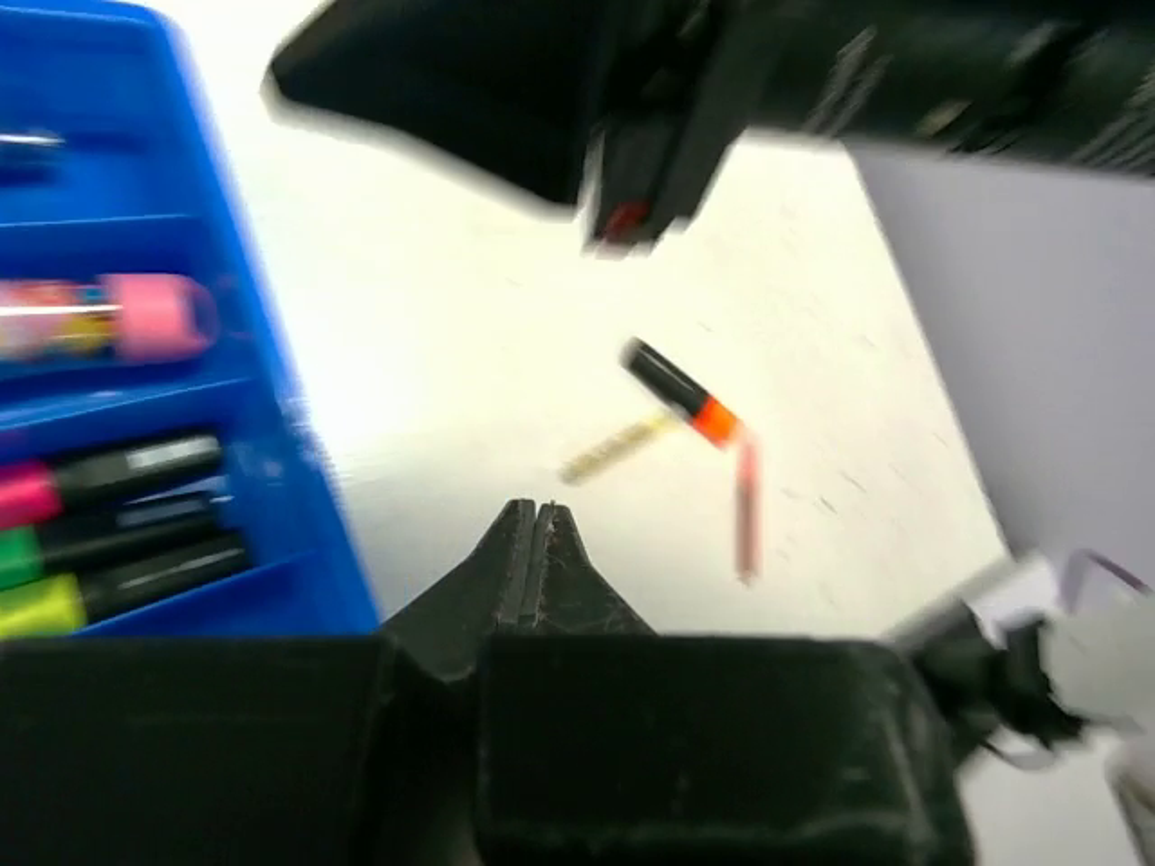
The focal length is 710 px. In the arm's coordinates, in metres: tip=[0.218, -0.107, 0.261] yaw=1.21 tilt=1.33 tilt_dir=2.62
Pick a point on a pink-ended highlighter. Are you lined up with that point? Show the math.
Pink-ended highlighter: at (69, 482)
Where the gripper would land if lowered vertically: (279, 641)
Offset right in the picture ≈ -0.100 m
Offset up in the picture ≈ 0.055 m
Picture right, in the arm's axes = (cos(yaw), sin(yaw)) = (cos(1.21), sin(1.21)) = (0.353, 0.936)
Picture up, in the arm's axes = (-sin(yaw), cos(yaw)) = (-0.936, 0.353)
Move = offset right * picture right + offset up * picture up = -0.100 * (0.353, 0.936) + 0.055 * (-0.936, 0.353) = (-0.087, -0.074) m
Goal = tip + move = (0.218, -0.107) + (-0.087, -0.074) = (0.131, -0.181) m
Distance to move = sqrt((-0.087)^2 + (-0.074)^2) = 0.114 m
Lined up (within 0.02 m)? 0.114 >= 0.02, so no
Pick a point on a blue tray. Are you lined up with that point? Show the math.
Blue tray: at (134, 199)
Where the gripper would land if lowered vertically: (279, 641)
Offset right in the picture ≈ -0.109 m
Offset up in the picture ≈ 0.212 m
Picture right, in the arm's axes = (cos(yaw), sin(yaw)) = (cos(1.21), sin(1.21)) = (0.353, 0.936)
Picture up, in the arm's axes = (-sin(yaw), cos(yaw)) = (-0.936, 0.353)
Move = offset right * picture right + offset up * picture up = -0.109 * (0.353, 0.936) + 0.212 * (-0.936, 0.353) = (-0.237, -0.027) m
Goal = tip + move = (0.218, -0.107) + (-0.237, -0.027) = (-0.019, -0.134) m
Distance to move = sqrt((-0.237)^2 + (-0.027)^2) = 0.239 m
Lined up (within 0.02 m)? 0.239 >= 0.02, so no
